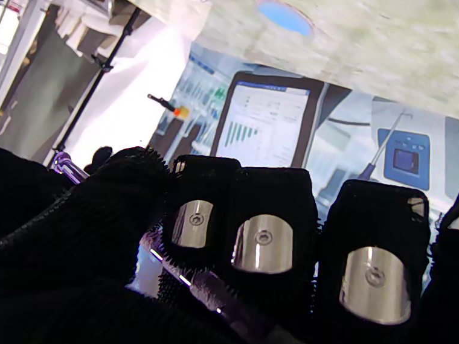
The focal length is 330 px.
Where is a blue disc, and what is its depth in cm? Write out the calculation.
Pixel: (283, 15)
Edges: (255, 1), (313, 30)
Size in the image = √((313 − 255)² + (30 − 1)²) = 65 px
Actual size ≈ 8.8 cm
Depth = focal length × actual size / size in the image = 330 × 8.8 / 65 = 44.7 cm
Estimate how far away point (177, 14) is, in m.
0.740
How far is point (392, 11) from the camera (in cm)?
31.1
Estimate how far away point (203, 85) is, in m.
1.125
